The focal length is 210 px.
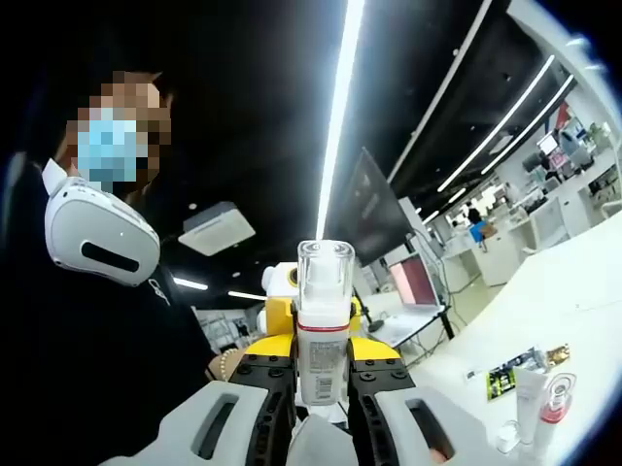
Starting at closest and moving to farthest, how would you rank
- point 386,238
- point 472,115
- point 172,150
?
point 386,238 < point 172,150 < point 472,115

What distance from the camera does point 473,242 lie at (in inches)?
99.88

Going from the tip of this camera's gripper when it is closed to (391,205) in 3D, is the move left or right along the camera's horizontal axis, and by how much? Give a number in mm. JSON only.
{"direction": "right", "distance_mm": 216}

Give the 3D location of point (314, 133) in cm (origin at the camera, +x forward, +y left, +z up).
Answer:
(230.3, 11.3, 135.2)

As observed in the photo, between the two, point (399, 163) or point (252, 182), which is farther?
point (399, 163)

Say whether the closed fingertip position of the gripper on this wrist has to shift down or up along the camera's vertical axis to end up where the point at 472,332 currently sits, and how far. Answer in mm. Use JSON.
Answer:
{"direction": "down", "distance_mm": 277}

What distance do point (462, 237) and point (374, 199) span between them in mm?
2972

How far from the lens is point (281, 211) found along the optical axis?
3564 millimetres

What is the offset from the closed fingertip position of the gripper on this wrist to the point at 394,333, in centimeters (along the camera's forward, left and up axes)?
(60.1, -27.1, -31.2)

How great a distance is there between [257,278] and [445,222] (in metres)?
5.632

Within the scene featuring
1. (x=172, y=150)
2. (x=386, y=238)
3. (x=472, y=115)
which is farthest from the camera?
(x=472, y=115)

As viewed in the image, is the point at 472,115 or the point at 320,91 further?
the point at 472,115

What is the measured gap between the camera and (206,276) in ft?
14.900

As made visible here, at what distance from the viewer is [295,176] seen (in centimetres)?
290.8

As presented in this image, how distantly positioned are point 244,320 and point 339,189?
4.617m

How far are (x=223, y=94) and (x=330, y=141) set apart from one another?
1283 millimetres

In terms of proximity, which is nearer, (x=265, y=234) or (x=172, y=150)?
(x=172, y=150)

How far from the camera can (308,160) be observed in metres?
2.713

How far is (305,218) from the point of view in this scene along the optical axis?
4139 millimetres

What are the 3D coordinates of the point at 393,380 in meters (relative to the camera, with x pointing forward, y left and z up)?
(0.065, -0.028, -0.055)

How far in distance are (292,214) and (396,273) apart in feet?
9.969

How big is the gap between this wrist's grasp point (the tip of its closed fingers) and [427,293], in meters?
0.736

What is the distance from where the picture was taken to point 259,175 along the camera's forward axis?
2556mm

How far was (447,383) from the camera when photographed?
1.234ft

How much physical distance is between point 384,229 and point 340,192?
10.667ft

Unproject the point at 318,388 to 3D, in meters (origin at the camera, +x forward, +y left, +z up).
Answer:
(0.100, 0.003, -0.088)

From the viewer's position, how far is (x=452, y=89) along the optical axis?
6.409 feet
